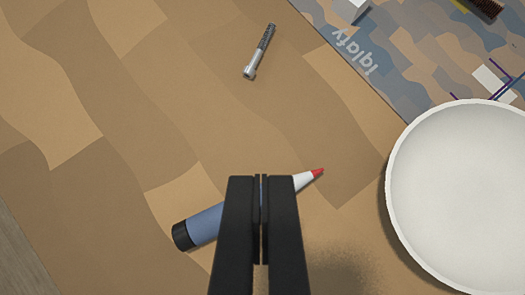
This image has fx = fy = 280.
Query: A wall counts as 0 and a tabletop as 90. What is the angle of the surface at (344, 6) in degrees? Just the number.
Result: 0
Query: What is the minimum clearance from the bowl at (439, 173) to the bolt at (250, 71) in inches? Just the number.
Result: 4.1
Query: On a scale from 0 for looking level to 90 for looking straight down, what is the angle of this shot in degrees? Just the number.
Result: 81
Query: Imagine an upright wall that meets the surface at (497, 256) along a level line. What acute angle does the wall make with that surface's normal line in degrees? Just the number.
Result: 36
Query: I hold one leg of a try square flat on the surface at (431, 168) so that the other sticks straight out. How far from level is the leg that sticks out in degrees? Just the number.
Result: 90
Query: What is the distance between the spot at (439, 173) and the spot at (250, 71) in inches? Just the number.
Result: 5.7
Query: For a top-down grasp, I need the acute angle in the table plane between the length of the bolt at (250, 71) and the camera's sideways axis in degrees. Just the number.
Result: 65
